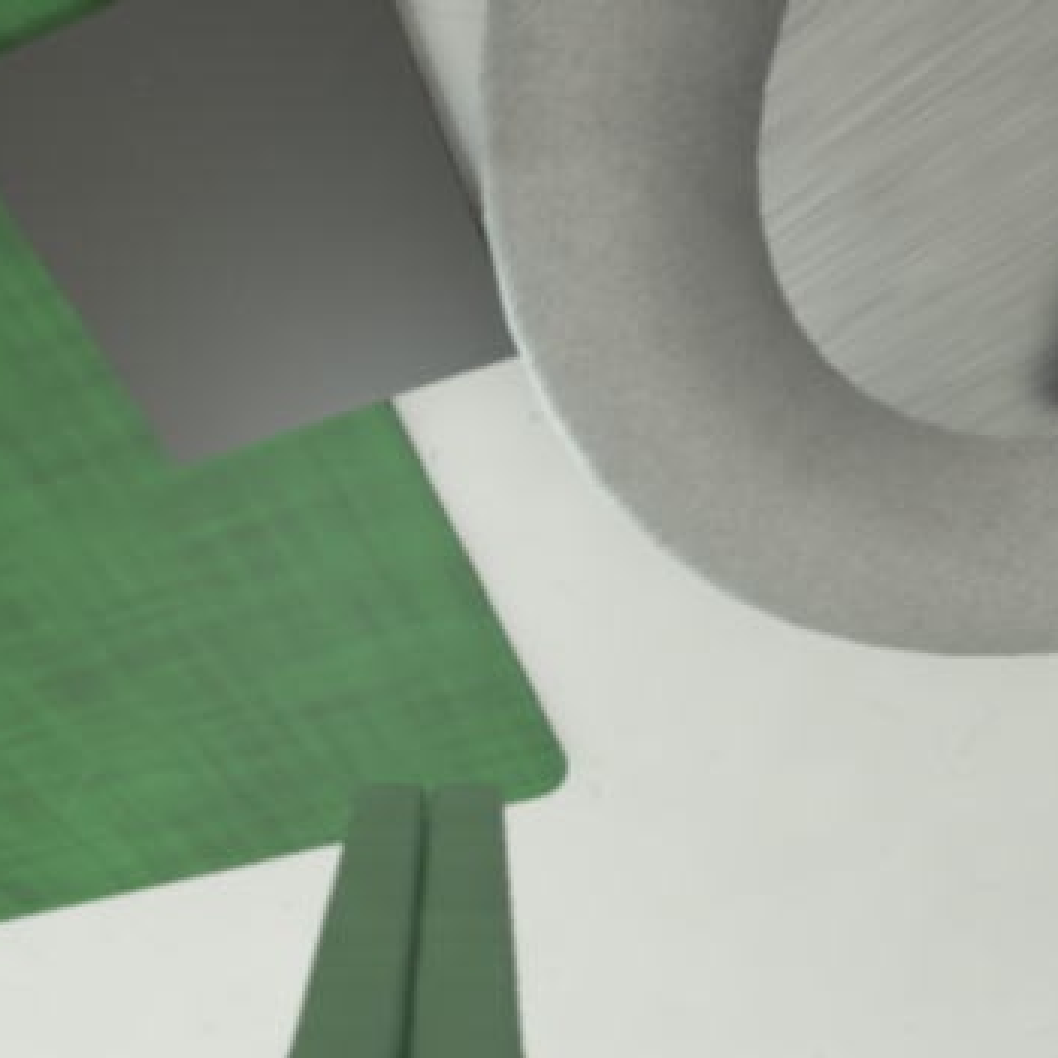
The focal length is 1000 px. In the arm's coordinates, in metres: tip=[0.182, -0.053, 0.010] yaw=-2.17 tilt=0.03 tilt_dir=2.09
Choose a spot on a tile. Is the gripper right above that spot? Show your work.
Tile: at (240, 210)
Going straight down, the gripper lands at: (471, 425)
Error right in the picture ≈ -0.035 m
Error up in the picture ≈ 0.041 m
Picture right, in the arm's axes = (cos(yaw), sin(yaw)) = (cos(-2.17), sin(-2.17)) = (-0.564, -0.826)
Picture up, in the arm's axes = (-sin(yaw), cos(yaw)) = (0.826, -0.564)
Move = error right × picture right + error up × picture up = -0.035 × (-0.564, -0.826) + 0.041 × (0.826, -0.564) = (0.054, 0.006) m
New position = tip + move = (0.182, -0.053) + (0.054, 0.006) = (0.236, -0.047) m
Distance to move = √(0.054² + 0.006²) = 0.054 m
Lined up (within 0.02 m)? 0.054 ≥ 0.02, so no
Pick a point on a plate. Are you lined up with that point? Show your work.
Plate: at (887, 303)
Going straight down, the gripper lands at: (471, 425)
Error right in the picture ≈ 0.072 m
Error up in the picture ≈ 0.025 m
Picture right, in the arm's axes = (cos(yaw), sin(yaw)) = (cos(-2.17), sin(-2.17)) = (-0.564, -0.826)
Picture up, in the arm's axes = (-sin(yaw), cos(yaw)) = (0.826, -0.564)
Move = error right × picture right + error up × picture up = 0.072 × (-0.564, -0.826) + 0.025 × (0.826, -0.564) = (-0.020, -0.074) m
New position = tip + move = (0.182, -0.053) + (-0.020, -0.074) = (0.162, -0.127) m
Distance to move = √((-0.020)² + (-0.074)²) = 0.077 m
Lined up (within 0.02 m)? 0.077 ≥ 0.02, so no
